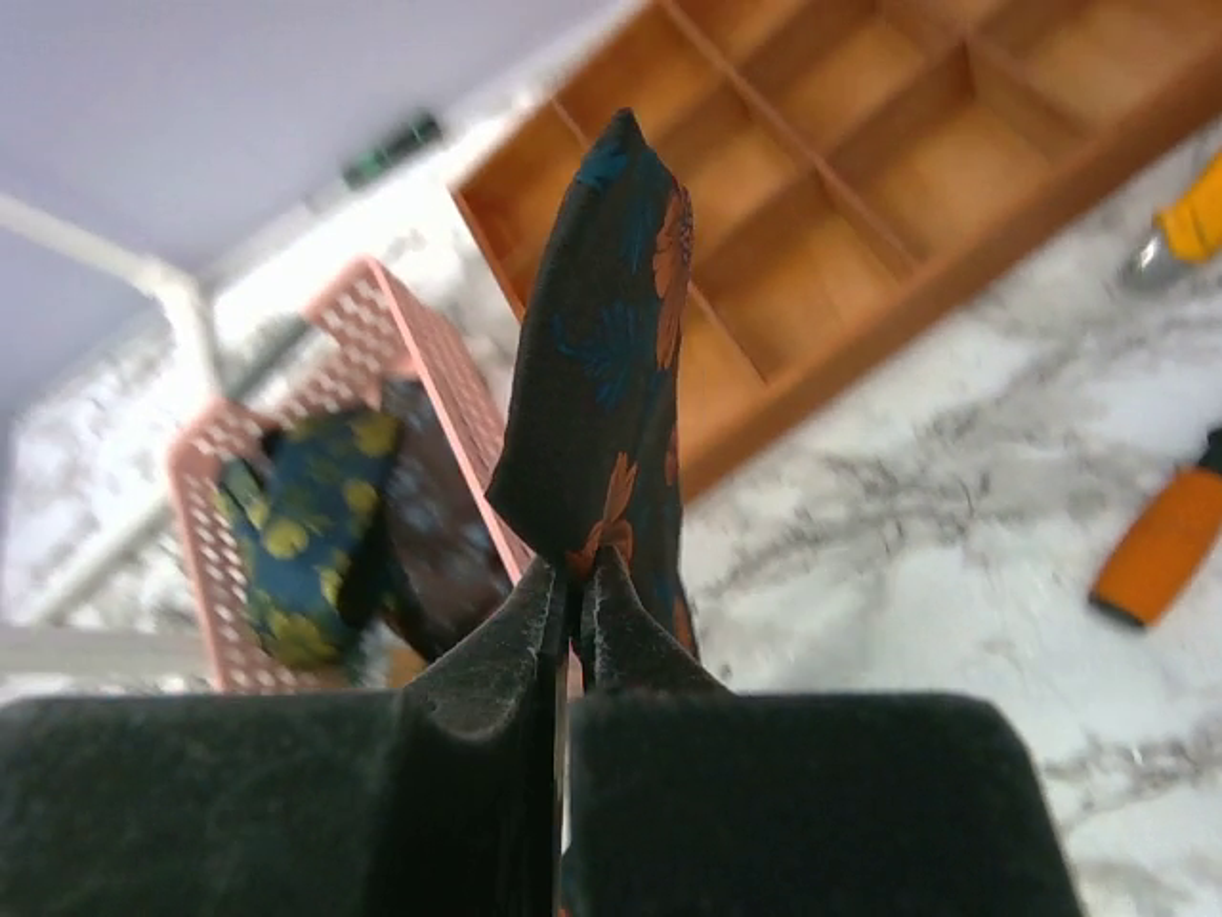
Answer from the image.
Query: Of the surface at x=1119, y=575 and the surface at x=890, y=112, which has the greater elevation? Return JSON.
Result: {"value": "surface at x=890, y=112"}
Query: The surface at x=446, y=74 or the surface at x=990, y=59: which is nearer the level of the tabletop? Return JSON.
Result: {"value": "surface at x=446, y=74"}
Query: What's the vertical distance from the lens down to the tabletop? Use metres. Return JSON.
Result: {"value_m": 0.36}
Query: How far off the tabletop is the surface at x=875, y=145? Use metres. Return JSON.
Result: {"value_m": 0.03}
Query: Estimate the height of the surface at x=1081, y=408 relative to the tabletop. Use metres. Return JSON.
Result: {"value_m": 0.00}
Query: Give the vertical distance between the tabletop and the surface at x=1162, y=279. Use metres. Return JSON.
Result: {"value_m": 0.00}
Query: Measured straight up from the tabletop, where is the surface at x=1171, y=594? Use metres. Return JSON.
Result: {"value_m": 0.02}
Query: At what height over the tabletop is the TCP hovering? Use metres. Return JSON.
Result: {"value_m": 0.23}
